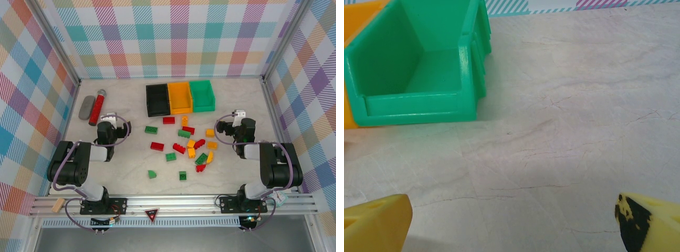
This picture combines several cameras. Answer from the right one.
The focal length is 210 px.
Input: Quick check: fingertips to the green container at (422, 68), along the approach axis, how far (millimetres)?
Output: The green container at (422, 68): 233 millimetres.
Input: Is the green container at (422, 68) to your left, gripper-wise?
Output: Yep.
